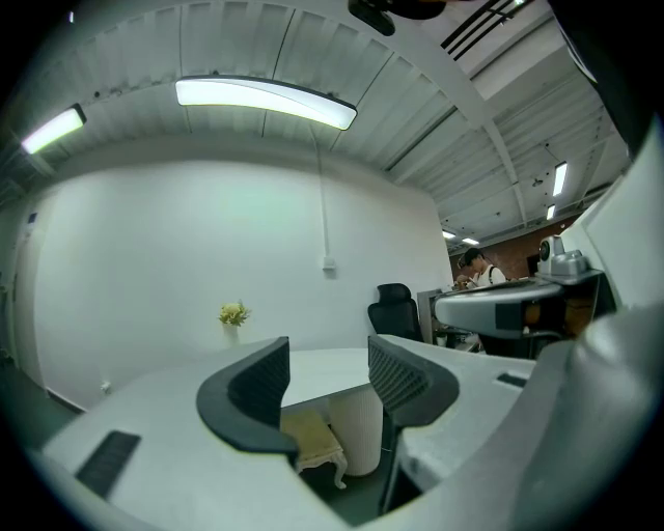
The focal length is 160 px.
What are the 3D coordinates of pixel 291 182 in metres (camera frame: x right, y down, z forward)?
(-0.357, -0.692, 1.214)

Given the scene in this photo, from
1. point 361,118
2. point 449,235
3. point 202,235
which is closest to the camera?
point 202,235

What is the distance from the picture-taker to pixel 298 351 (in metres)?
0.916

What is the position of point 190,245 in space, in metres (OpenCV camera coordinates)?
(-0.924, -0.118, 0.802)

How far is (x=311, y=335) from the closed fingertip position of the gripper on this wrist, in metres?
0.994

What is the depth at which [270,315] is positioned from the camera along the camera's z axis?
0.921 metres

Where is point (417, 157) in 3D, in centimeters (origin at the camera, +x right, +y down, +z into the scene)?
(99.1, -125.3, 149.9)

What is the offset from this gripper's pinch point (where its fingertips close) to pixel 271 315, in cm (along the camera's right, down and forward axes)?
(-39.9, 27.9, 81.3)

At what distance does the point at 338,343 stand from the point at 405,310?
0.602 meters

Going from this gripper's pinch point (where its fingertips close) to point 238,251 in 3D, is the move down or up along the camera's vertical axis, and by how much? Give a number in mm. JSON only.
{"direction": "up", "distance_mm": 131}

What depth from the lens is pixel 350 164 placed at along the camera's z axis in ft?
5.209

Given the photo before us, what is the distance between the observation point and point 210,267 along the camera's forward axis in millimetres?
834

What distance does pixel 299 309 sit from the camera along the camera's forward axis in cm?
100.6

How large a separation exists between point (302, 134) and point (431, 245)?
6.520 ft

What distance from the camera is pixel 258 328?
872 millimetres

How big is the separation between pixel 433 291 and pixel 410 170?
144.9 centimetres

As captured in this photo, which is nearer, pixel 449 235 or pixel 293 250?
pixel 293 250

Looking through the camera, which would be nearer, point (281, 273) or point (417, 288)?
point (281, 273)

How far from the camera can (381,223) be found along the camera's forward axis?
1.530 meters

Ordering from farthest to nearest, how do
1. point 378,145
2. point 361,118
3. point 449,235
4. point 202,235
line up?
1. point 449,235
2. point 378,145
3. point 361,118
4. point 202,235

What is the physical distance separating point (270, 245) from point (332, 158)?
1194 mm

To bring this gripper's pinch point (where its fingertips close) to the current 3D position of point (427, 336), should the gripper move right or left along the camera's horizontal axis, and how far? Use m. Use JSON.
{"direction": "right", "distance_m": 0.908}

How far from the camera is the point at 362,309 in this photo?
1.200m

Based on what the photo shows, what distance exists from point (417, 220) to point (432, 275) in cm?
72.5

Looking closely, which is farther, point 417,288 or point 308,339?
point 417,288

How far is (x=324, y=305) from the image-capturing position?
108.3cm

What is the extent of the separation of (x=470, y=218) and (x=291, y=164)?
4.278 meters
